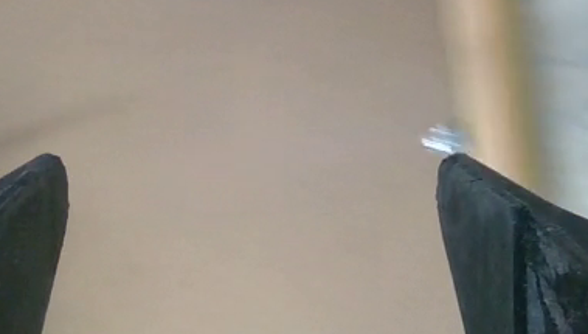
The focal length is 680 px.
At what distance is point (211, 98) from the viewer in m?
0.307

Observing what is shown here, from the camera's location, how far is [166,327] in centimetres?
34.3

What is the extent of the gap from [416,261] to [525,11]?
0.348 ft

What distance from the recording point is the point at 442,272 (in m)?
0.275

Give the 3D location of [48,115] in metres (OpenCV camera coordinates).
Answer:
(-0.131, -0.027, 0.351)

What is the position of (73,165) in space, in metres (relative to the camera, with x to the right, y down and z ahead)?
(-0.116, -0.001, 0.349)

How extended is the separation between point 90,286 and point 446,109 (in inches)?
8.29

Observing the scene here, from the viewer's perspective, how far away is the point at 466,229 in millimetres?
134

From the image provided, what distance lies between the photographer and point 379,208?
28.2 centimetres

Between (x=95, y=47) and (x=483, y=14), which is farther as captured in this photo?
(x=95, y=47)

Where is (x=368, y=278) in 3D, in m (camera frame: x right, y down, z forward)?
(0.031, 0.046, 0.290)

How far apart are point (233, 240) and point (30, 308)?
0.194 meters

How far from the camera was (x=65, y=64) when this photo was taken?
0.339m

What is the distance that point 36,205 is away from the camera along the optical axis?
0.126 m

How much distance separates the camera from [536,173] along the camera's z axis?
24.8 cm

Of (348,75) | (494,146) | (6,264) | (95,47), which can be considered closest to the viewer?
(6,264)

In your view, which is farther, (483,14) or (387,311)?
(387,311)

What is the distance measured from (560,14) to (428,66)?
0.165 feet

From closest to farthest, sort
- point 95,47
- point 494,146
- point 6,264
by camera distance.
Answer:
point 6,264, point 494,146, point 95,47

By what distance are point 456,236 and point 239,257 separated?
189mm

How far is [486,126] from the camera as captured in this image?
257 millimetres

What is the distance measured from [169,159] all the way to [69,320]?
0.384 ft

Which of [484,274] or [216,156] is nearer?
[484,274]
